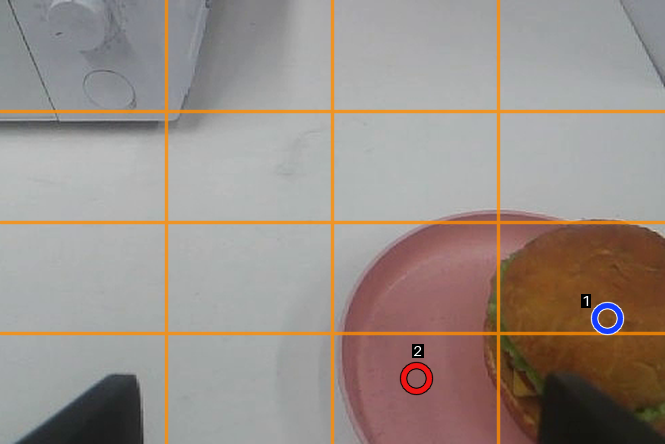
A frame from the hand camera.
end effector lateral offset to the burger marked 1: right: 0.12 m
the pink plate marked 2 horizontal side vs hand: right
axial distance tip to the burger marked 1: 0.16 m
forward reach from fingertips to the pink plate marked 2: 0.23 m
